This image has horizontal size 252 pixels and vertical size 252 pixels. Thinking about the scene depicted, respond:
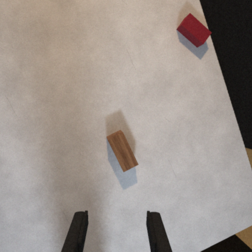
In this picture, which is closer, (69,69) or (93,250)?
(69,69)

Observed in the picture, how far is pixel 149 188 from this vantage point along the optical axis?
42.3 cm

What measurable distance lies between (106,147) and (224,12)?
2.066 ft

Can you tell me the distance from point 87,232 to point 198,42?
1.452 ft

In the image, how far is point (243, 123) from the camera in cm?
80.9

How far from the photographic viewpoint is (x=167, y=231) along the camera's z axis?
17.34 inches

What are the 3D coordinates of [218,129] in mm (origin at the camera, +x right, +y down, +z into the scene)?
(199, 7, 434)

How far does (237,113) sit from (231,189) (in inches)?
18.34

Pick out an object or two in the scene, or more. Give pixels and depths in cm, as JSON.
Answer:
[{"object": "block", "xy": [122, 150], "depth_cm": 36.6}]

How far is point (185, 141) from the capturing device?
0.425 m

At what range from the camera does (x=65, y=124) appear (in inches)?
14.97

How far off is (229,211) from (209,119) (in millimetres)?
219

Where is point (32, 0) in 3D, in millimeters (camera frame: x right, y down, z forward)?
(-166, -222, 349)

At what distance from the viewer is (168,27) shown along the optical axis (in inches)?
15.49

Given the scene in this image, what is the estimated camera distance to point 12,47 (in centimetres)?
35.1

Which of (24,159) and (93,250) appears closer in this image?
(24,159)

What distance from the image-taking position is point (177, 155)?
1.395 feet
